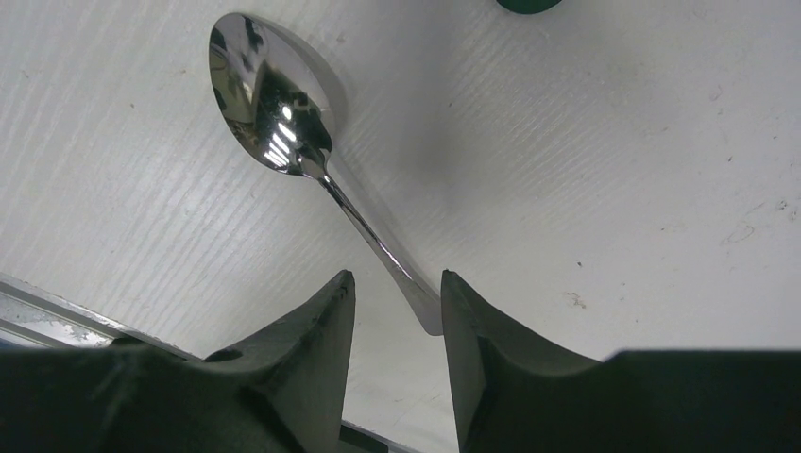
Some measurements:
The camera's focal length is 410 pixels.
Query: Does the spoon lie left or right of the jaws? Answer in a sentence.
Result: Aligning the TCP with the spoon requires a shift to the left.
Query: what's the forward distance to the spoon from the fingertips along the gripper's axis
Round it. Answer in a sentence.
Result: To be level with the spoon, the gripper must still advance 0.04 meters.
